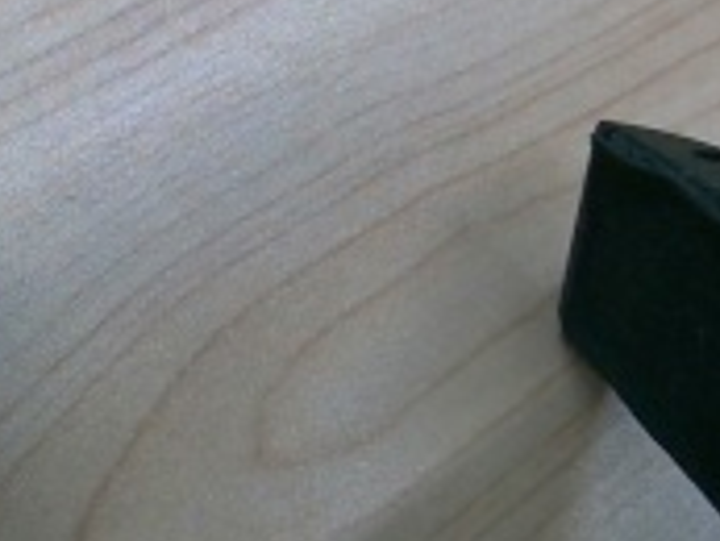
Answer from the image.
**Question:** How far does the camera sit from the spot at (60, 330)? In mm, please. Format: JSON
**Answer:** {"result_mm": 97}

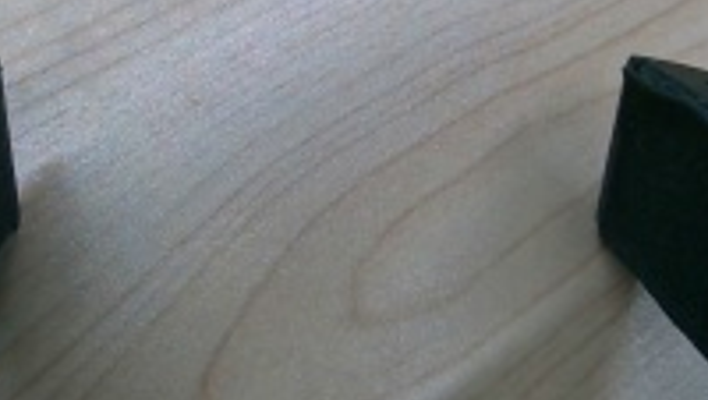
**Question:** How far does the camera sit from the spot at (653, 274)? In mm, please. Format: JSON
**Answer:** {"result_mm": 91}

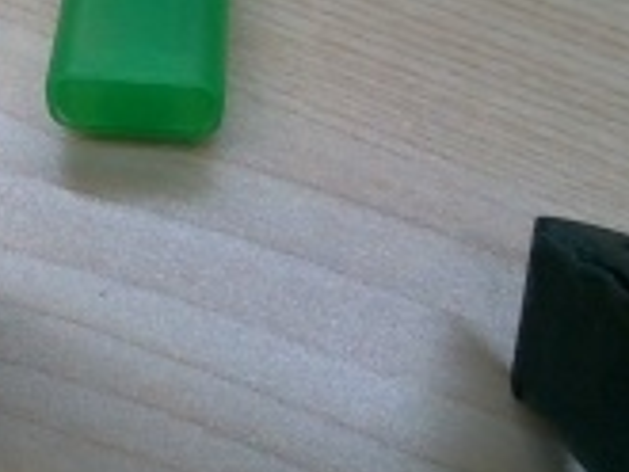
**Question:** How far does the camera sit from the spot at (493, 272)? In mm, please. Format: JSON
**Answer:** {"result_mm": 120}

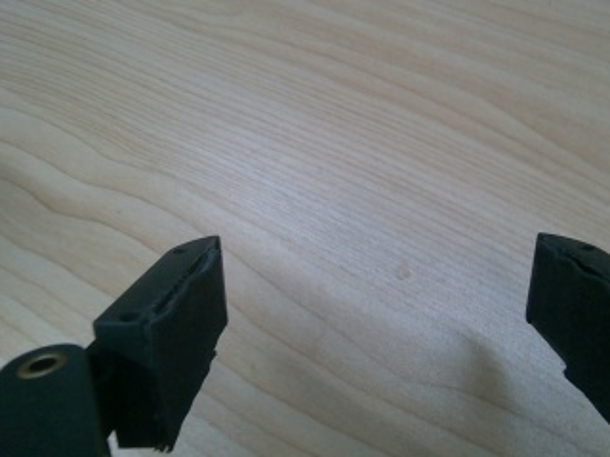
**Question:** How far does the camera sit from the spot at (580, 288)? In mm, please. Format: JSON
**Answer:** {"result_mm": 73}

